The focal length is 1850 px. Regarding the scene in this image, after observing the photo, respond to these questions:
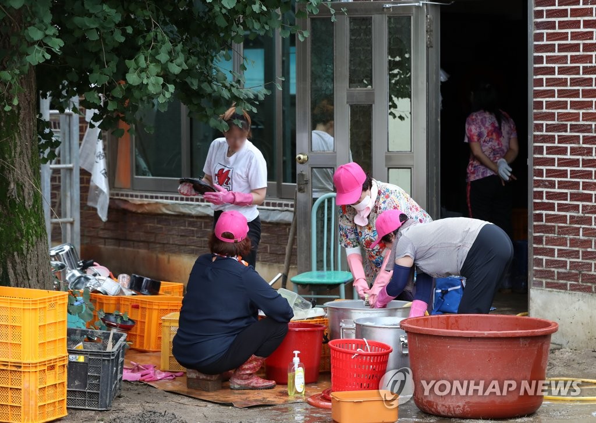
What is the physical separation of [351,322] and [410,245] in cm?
116

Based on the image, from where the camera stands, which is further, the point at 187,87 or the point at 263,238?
the point at 263,238

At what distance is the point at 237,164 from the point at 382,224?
3.04m

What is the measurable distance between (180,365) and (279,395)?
122 cm

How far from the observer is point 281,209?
1827 centimetres

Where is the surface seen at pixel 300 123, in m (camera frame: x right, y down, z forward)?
(0.02, -0.76, 15.95)

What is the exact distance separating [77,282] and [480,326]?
240 inches

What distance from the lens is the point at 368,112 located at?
15523 millimetres

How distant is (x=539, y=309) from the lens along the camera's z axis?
1414 centimetres

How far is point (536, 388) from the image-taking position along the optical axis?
33.8 feet

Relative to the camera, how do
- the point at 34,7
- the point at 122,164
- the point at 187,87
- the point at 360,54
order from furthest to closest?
1. the point at 122,164
2. the point at 360,54
3. the point at 187,87
4. the point at 34,7

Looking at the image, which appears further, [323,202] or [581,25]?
[323,202]

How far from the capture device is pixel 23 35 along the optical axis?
10773 millimetres

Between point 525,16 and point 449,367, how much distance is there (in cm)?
1248

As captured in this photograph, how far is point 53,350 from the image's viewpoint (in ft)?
34.8

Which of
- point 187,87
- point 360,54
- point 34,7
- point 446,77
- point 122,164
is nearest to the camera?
point 34,7

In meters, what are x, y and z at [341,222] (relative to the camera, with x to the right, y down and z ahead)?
(0.30, 0.08, 12.96)

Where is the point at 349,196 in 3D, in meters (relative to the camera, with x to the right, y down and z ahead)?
(0.34, -0.10, 12.23)

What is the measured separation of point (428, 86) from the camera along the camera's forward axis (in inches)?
598

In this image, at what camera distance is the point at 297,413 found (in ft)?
36.5

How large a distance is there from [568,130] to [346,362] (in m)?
3.57

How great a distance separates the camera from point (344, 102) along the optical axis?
15.6 meters
